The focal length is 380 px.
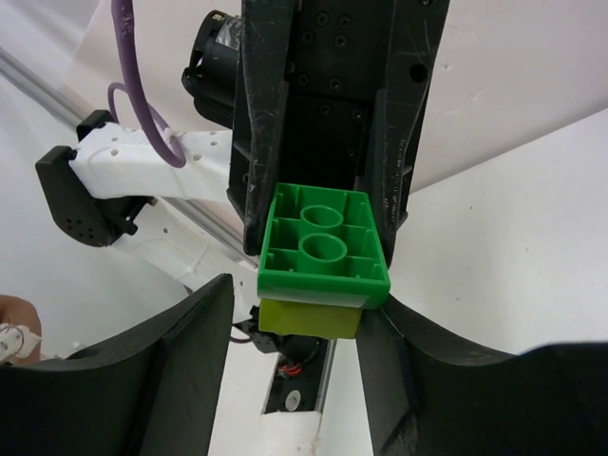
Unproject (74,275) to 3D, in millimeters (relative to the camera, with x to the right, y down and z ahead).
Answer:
(-764, 150, 1227)

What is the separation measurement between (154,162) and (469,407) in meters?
0.332

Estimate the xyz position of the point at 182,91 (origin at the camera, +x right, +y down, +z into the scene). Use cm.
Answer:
(-20.3, -22.9, 61.5)

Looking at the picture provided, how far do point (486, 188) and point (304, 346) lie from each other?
0.359 meters

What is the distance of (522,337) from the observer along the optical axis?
0.384 m

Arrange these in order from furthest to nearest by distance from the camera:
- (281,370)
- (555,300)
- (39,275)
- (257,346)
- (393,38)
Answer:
(39,275)
(281,370)
(257,346)
(555,300)
(393,38)

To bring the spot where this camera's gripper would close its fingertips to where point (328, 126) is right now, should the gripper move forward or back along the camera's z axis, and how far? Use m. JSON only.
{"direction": "forward", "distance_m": 0.029}

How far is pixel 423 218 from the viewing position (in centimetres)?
60.8

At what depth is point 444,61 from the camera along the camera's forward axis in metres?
0.500

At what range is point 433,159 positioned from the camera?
61.7cm

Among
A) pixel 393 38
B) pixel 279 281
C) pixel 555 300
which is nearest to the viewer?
pixel 279 281

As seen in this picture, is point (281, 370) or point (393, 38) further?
point (281, 370)

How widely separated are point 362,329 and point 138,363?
2.53 inches

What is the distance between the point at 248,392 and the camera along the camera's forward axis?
647mm

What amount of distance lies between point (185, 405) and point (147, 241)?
1.272 ft

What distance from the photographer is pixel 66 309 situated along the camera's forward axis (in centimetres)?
132.1

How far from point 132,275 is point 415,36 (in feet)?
4.232

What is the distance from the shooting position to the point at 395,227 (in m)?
0.114

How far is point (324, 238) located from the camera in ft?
0.348

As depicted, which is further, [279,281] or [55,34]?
[55,34]

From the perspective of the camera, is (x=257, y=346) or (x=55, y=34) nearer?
(x=257, y=346)

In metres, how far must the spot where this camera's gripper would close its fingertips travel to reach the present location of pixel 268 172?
0.048

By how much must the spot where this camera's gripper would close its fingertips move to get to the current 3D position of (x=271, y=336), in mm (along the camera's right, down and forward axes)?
(-43, 127, 367)

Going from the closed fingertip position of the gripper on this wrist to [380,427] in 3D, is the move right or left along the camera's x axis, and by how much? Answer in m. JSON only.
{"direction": "right", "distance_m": 0.023}

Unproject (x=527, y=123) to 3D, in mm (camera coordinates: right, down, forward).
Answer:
(318, -153, 533)

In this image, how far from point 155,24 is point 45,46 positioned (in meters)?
0.268

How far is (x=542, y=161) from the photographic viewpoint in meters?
0.508
